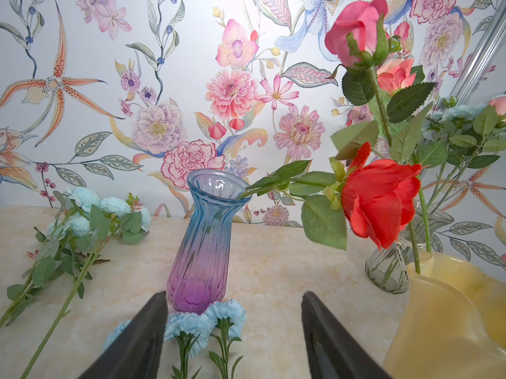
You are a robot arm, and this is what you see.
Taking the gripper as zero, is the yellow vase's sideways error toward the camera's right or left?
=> Right
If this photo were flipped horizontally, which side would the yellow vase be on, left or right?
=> Left
